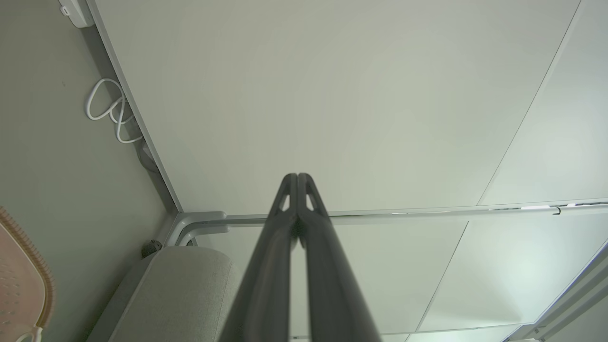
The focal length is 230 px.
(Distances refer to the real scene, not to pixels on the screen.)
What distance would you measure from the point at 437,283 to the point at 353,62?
1219 mm

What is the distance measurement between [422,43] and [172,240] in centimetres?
102.3

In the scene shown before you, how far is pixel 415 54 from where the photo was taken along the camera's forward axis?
0.607 metres

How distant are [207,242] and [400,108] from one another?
939mm

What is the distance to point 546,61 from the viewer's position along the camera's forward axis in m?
0.615

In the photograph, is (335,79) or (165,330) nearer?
(165,330)

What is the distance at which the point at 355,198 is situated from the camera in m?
0.885

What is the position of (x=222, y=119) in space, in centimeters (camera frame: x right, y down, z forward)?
(-24.5, -13.3, 69.5)

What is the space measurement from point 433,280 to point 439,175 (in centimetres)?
69.6

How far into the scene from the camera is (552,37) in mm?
582

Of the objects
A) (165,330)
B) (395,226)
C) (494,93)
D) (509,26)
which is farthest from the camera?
(395,226)

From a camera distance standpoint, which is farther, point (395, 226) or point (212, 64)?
point (395, 226)

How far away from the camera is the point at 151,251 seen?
78.3 centimetres

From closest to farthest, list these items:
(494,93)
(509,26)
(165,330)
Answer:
(165,330) → (509,26) → (494,93)

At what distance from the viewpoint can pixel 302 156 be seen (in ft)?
2.546

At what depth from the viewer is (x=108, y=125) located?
2.139 feet

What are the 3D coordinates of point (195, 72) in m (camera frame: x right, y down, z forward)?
(-0.293, -0.245, 0.618)

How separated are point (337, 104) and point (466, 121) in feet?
1.350

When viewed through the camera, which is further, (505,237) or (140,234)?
(505,237)

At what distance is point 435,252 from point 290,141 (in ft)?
2.850

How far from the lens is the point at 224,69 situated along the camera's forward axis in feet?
2.021

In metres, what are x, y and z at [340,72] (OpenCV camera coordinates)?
(0.098, -0.247, 0.629)

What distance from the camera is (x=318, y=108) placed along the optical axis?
68.3 centimetres
